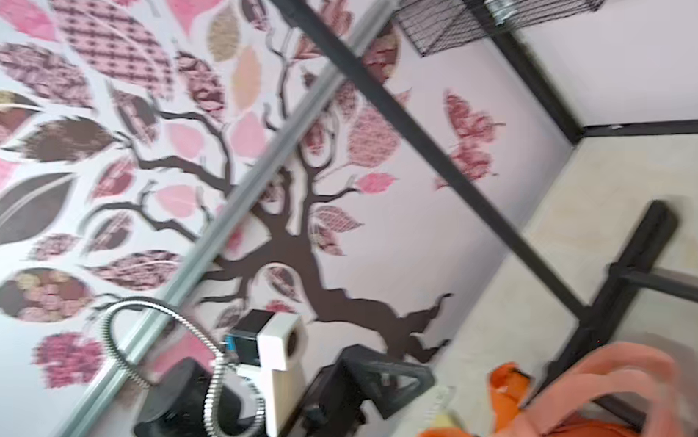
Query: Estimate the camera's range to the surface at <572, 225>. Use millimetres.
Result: Approximately 814 mm.
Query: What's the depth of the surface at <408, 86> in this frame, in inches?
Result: Approximately 33.8 in.
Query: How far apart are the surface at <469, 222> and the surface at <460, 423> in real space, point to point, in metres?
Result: approx 0.350 m
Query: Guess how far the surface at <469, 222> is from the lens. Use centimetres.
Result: 93.2 cm from the camera.
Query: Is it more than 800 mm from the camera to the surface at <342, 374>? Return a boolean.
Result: false
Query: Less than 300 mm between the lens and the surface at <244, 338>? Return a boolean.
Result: false
